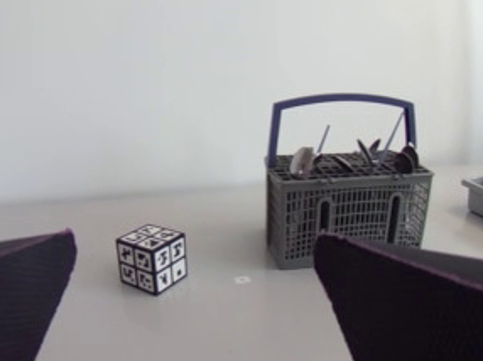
(1) To centre the cube at pixel (149, 258), which direction would be productive to pan, left or right?
Solution: left
(2) Bucketing x into two bins where bin 0 is the left half, which does the part of the basket at pixel (348, 210) fall in, column 1 or column 0?
Solution: column 1
